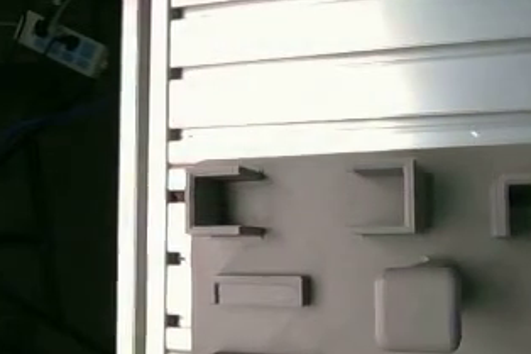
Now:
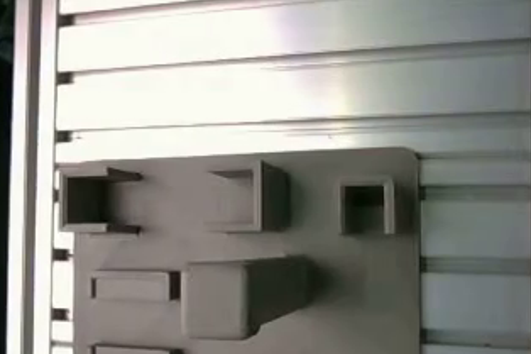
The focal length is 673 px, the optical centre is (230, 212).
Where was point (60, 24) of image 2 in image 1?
[171, 17]
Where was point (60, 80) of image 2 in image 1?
[171, 75]
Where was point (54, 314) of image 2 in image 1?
[168, 320]
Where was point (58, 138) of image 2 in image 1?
[170, 136]
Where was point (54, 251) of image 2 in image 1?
[168, 254]
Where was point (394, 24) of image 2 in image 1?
out of view
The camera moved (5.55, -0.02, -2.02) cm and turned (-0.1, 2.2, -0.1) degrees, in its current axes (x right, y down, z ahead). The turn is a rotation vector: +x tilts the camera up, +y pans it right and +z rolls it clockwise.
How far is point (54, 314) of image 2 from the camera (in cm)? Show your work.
Same point in image 1: (168, 320)
Lens distortion: small
With the camera's turn undone = (168, 320) rotated by (0.1, -2.2, 0.1) degrees = (142, 319)
Shift in x = 142 - 54 = 88 px
Pixels from centre = 142 - 230 = -88 px
Depth = (focal length × move right - pixels from centre × move ahead) / shift = (673 × 5.55 - (-88) × (-2.02)) / 88 = (3735.15 - 177.76) / 88 = 3557.39 / 88 = 40.4 cm
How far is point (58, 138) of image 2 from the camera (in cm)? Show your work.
Same point in image 1: (170, 136)
Lens distortion: small
With the camera's turn undone = (170, 136) rotated by (0.1, -2.2, 0.1) degrees = (144, 134)
Shift in x = 144 - 58 = 86 px
Pixels from centre = 144 - 230 = -86 px
Depth = (focal length × move right - pixels from centre × move ahead) / shift = (673 × 5.55 - (-86) × (-2.02)) / 86 = (3735.15 - 173.72) / 86 = 3561.43 / 86 = 41.4 cm
